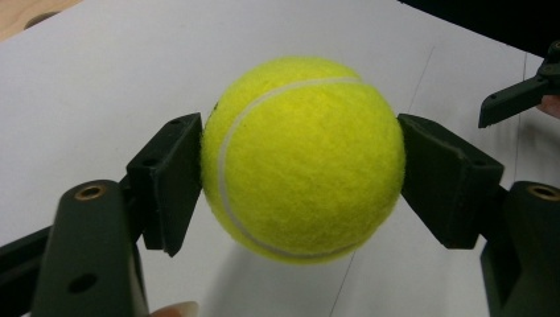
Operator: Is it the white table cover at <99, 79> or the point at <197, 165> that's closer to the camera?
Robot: the point at <197, 165>
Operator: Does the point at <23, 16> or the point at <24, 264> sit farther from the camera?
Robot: the point at <23, 16>
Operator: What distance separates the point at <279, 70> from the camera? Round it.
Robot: roughly 0.09 m
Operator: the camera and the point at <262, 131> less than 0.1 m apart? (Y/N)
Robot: Y
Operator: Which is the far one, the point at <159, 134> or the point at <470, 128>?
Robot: the point at <470, 128>
